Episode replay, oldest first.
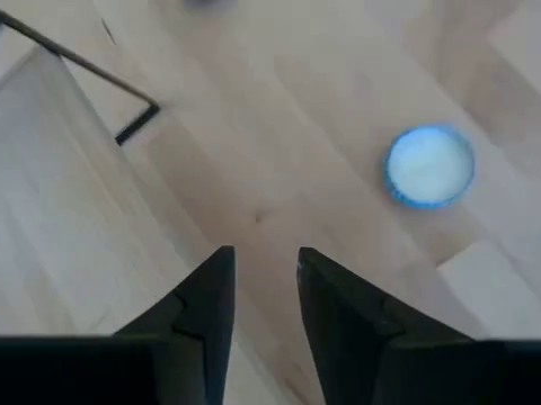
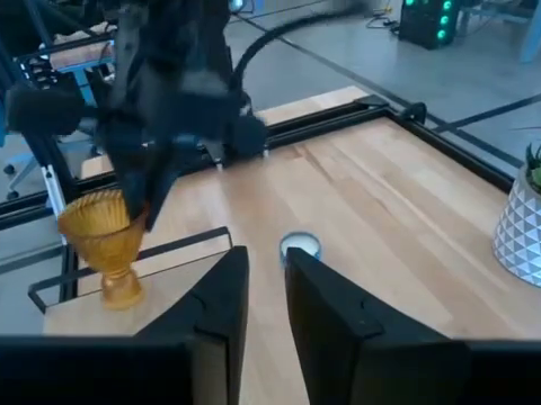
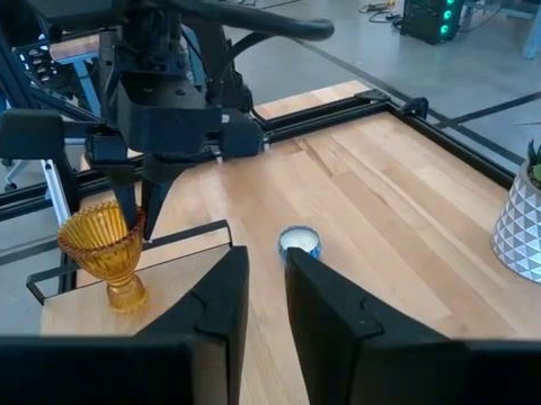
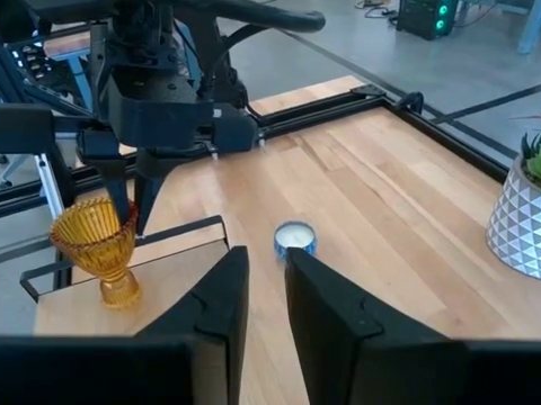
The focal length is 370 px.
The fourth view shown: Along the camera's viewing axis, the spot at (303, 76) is 315.2 cm out.
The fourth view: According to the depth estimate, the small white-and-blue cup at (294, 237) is 54.3 cm from the camera.
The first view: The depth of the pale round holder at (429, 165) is 27.8 cm.
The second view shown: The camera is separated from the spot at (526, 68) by 317.4 cm.
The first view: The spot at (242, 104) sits 33.4 cm from the camera.
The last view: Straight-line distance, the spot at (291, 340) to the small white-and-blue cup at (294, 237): 14.7 cm.
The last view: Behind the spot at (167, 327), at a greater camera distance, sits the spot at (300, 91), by 91.4 cm.
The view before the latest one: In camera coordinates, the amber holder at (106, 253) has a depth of 26.7 cm.
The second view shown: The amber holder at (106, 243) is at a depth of 27.2 cm.
